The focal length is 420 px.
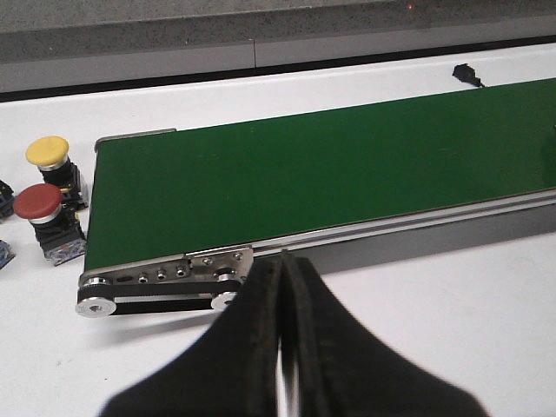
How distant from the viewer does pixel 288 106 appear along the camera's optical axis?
0.573 metres

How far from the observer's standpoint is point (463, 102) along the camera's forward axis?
0.460 meters

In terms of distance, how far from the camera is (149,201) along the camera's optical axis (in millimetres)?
369

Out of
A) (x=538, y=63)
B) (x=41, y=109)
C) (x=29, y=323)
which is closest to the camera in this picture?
(x=29, y=323)

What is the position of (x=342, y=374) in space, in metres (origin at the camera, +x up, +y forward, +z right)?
(-0.028, 0.065, 0.010)

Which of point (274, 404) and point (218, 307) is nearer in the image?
point (274, 404)

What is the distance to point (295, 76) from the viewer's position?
2.030 ft

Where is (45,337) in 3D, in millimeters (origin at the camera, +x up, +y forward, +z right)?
(-124, 360, -195)

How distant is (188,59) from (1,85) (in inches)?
9.77

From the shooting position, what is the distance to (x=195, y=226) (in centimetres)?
35.1

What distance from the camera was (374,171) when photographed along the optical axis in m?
0.391

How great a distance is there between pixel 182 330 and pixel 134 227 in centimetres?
9.7

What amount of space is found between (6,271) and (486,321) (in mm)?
437

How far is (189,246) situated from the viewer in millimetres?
338

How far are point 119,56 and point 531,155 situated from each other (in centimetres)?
49.6

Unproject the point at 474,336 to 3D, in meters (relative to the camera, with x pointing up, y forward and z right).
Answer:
(-0.123, 0.360, 0.164)

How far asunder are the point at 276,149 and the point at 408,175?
0.411 ft

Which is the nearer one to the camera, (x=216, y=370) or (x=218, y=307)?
(x=216, y=370)

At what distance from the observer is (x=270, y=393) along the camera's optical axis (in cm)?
7.1

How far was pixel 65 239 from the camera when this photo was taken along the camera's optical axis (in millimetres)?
391

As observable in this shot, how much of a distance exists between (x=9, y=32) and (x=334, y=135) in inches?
16.23

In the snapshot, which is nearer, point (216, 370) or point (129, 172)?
point (216, 370)

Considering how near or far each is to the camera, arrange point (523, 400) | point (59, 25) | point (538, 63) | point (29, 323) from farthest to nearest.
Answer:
point (538, 63) > point (59, 25) > point (29, 323) > point (523, 400)
